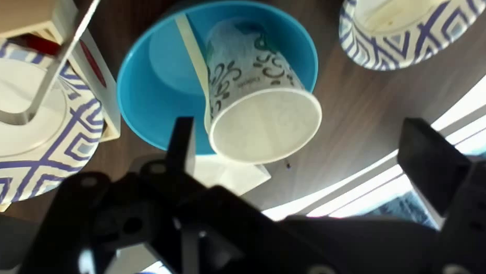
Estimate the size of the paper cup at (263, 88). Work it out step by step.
True size ≈ 11.9 cm
Edges: (260, 26), (267, 162)
Apparent size = √((267 − 260)² + (162 − 26)²) = 136 px
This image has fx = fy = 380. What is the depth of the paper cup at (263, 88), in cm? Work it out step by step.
Depth = focal length × true size ÷ apparent size = 380 × 11.9 ÷ 136 = 33.2 cm
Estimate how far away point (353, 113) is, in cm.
50.7
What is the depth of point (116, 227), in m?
0.11
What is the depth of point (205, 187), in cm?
9.8
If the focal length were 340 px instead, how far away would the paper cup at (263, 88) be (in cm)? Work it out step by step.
Depth = focal length × true size ÷ apparent size = 340 × 11.9 ÷ 136 = 29.8 cm
